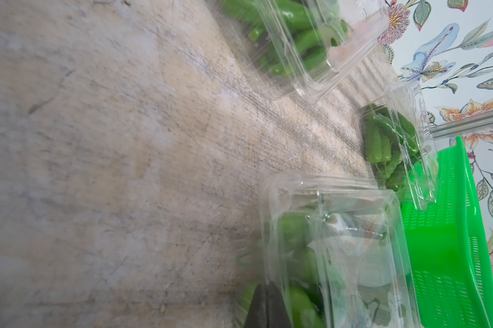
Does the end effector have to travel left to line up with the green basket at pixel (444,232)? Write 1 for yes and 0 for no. 0
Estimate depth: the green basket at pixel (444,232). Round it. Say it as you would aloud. Twenty-eight centimetres.
